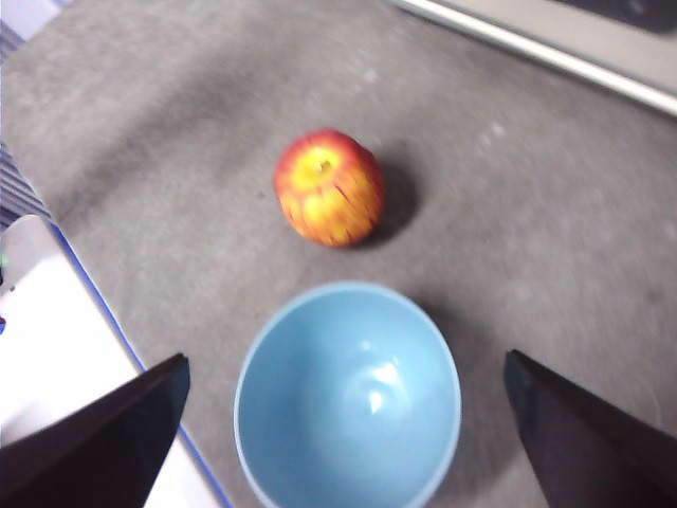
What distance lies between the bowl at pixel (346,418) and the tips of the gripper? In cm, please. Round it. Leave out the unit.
18
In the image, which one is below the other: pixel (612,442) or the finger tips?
pixel (612,442)
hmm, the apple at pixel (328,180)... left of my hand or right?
left
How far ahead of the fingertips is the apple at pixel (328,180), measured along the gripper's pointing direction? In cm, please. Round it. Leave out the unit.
19
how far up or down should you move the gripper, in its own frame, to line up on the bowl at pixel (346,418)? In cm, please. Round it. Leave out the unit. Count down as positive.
13
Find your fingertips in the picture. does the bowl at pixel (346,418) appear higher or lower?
lower
